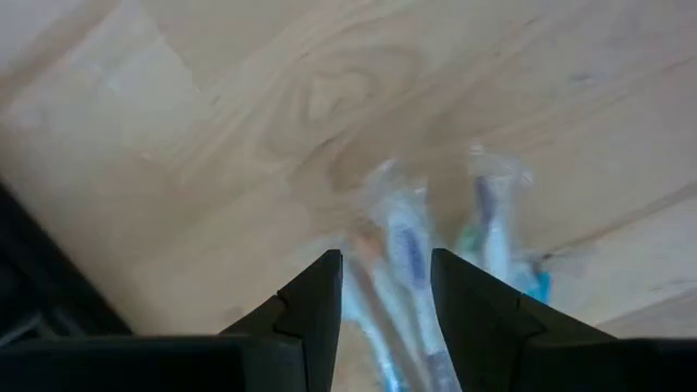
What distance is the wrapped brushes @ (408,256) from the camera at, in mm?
The camera is 168 mm from the wrapped brushes @ (408,256).
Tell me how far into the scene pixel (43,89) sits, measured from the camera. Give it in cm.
Roughly 16.1 cm.
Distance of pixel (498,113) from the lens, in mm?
Roughly 144 mm.
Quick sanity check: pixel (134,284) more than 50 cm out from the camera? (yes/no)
no
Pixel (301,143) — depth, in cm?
Estimated at 15.7 cm.
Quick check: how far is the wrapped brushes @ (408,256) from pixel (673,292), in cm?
Somewhere around 12.2 cm.
